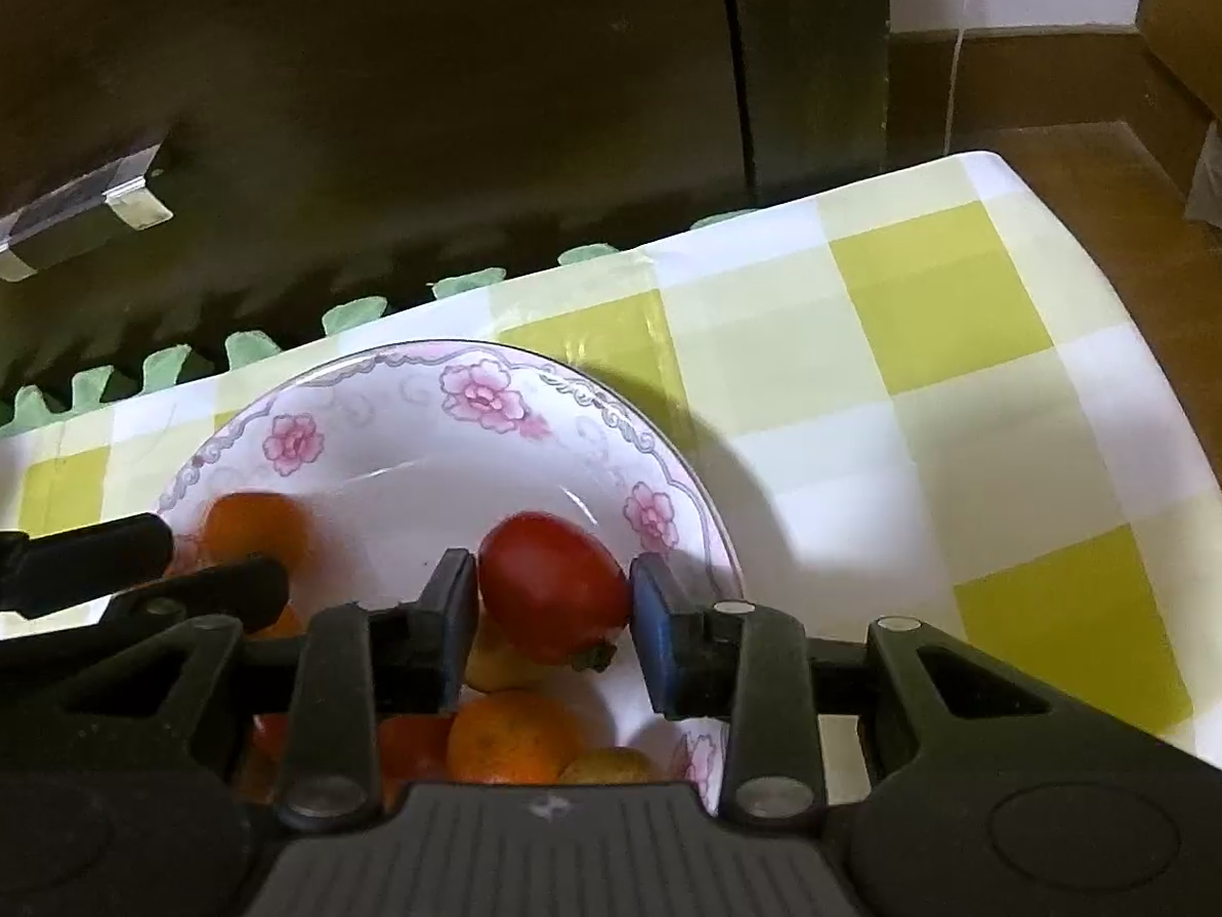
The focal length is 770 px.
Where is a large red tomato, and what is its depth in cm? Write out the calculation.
Pixel: (550, 585)
Edges: (522, 654), (578, 529)
Span in pixels = √((578 - 522)² + (654 - 529)²) = 137 px
Real span ≈ 2.6 cm
Depth = focal length · real span / span in pixels = 770 · 2.6 / 137 = 14.6 cm
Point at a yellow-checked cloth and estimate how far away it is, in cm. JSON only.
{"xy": [914, 400], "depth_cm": 19.5}
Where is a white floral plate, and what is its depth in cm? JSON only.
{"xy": [402, 447], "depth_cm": 22.2}
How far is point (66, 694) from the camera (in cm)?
6.6
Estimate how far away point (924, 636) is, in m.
0.082
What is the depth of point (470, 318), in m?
0.252
